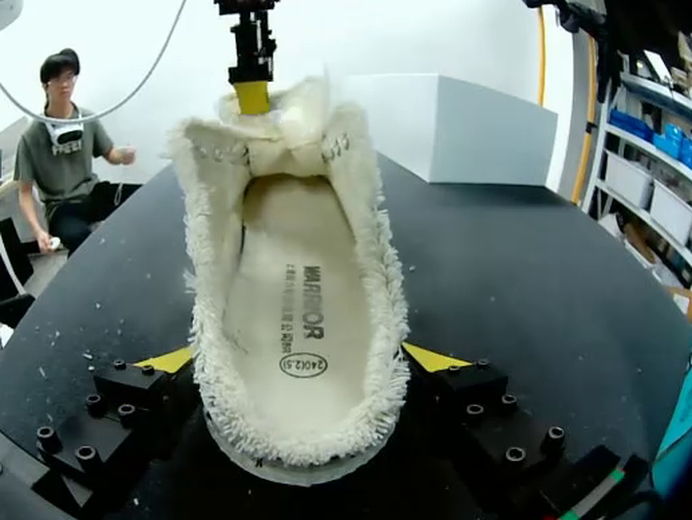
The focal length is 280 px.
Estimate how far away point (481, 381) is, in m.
0.064
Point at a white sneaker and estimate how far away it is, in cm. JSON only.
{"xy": [300, 307], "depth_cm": 12.5}
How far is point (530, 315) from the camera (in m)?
0.136
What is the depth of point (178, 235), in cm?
22.9
